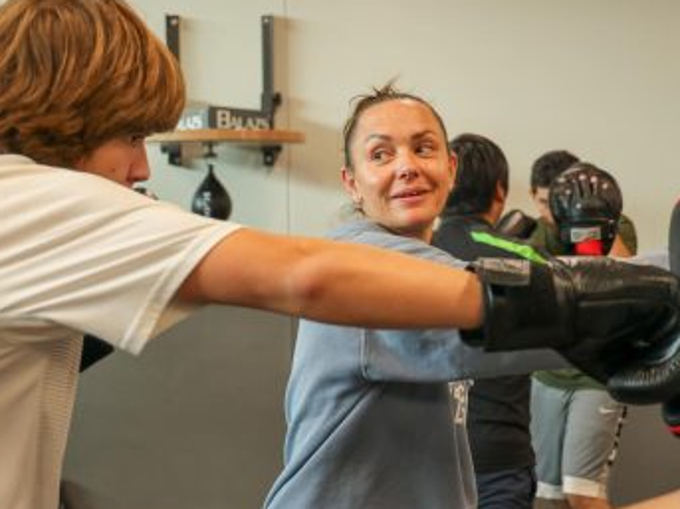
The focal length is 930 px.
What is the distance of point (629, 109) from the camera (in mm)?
3653

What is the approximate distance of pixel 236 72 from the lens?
362 centimetres

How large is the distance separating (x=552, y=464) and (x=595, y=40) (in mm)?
1653

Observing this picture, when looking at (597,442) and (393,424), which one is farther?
(597,442)

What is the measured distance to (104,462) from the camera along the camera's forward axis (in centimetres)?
368

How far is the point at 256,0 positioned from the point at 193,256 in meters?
2.93

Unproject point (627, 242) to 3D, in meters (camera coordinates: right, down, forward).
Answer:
(1.00, -0.04, 3.24)

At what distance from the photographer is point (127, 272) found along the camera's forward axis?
850 millimetres

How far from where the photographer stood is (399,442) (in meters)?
1.27

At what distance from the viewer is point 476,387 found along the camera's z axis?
2.24 m

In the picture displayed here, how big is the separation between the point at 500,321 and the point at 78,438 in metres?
3.09

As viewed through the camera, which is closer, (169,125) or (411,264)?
(411,264)

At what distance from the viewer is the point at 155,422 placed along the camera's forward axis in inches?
145

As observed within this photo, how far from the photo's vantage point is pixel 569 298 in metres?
0.93

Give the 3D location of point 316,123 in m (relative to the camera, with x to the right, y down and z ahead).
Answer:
(-0.09, -0.52, 3.65)

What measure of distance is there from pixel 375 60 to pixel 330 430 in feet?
8.42

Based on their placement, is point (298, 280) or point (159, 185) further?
point (159, 185)

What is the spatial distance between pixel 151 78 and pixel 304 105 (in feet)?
8.60

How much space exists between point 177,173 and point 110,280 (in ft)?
9.41

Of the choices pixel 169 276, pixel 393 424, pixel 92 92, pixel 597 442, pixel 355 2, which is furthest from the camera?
pixel 355 2

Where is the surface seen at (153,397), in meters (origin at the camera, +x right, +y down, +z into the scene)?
(-0.74, 0.57, 3.68)

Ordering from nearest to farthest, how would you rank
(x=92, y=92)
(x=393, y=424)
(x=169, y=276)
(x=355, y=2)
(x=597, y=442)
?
(x=169, y=276)
(x=92, y=92)
(x=393, y=424)
(x=597, y=442)
(x=355, y=2)

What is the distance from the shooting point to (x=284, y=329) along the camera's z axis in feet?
12.1
